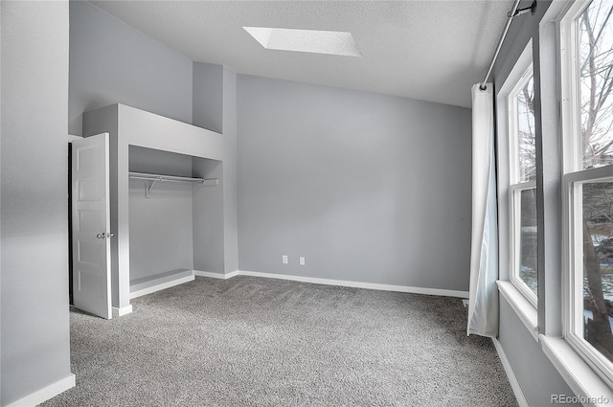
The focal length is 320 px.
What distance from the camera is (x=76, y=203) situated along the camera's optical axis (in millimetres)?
3346

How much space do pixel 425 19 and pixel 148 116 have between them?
3002 millimetres

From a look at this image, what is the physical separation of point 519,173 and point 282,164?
3.07 m

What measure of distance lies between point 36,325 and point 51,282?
246 mm

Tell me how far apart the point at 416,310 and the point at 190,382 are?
2.37 meters

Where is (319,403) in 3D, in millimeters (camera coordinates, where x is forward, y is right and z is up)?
(1875, 76, -1173)

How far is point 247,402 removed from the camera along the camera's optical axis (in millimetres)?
1884

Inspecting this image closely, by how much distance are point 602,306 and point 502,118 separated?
5.83 feet

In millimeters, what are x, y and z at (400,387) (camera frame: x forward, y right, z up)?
(2043, 602, -1174)

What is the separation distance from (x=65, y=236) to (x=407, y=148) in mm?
3616

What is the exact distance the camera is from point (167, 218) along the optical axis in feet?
14.9

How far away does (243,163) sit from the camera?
4996mm

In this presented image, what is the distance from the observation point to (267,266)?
4.86 meters

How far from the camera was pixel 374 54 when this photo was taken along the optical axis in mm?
2893

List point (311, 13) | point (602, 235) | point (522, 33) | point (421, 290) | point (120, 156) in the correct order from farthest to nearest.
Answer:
point (421, 290) → point (120, 156) → point (311, 13) → point (522, 33) → point (602, 235)

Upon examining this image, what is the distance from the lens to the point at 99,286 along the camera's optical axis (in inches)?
125

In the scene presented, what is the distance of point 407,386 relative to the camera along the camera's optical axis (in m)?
2.05

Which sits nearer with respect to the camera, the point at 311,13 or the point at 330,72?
the point at 311,13

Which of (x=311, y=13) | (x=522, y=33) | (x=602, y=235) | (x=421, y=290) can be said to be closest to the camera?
(x=602, y=235)

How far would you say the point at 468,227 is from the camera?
388cm

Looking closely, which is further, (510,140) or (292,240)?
(292,240)

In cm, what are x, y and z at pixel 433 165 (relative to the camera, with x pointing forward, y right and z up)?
(399, 158, 48)

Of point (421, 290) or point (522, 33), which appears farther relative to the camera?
point (421, 290)
